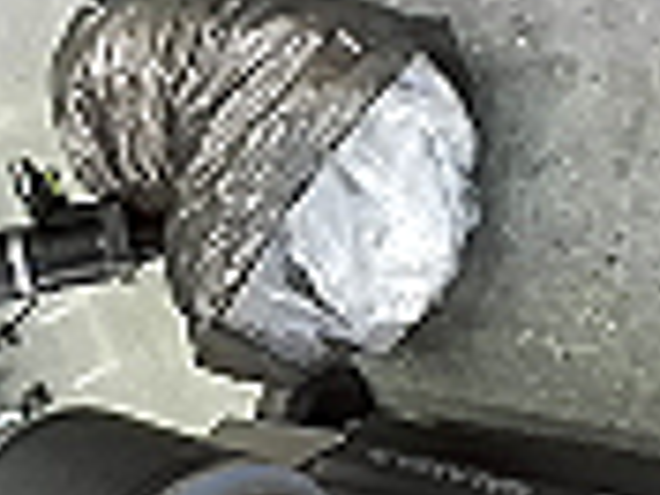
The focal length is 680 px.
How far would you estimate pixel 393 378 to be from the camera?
74.0cm

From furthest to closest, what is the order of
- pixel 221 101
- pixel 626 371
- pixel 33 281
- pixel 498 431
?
pixel 498 431, pixel 33 281, pixel 626 371, pixel 221 101

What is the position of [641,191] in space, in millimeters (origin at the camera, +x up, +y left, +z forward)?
(41, -225, 473)

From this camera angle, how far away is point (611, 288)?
516mm

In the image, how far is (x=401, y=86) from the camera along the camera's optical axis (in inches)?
18.31

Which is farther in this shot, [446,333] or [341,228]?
[446,333]

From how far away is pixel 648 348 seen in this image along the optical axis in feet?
1.663

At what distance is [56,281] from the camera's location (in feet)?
1.903

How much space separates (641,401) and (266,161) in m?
0.353

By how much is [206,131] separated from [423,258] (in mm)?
182

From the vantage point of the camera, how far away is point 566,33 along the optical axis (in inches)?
18.88

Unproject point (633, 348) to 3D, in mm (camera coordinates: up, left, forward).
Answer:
(-81, -242, 517)

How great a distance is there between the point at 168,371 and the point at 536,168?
799 mm

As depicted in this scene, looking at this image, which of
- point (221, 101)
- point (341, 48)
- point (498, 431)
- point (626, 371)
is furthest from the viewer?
point (498, 431)

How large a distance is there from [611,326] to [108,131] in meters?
0.426

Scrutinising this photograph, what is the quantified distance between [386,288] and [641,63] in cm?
23.9

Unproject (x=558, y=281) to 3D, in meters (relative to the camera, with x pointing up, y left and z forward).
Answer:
(-0.028, -0.190, 0.548)

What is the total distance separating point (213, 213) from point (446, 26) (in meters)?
0.210

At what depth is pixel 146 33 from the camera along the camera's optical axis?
503 millimetres

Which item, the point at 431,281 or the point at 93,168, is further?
the point at 93,168

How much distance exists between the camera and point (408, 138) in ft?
1.567

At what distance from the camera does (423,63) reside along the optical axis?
45.9 centimetres
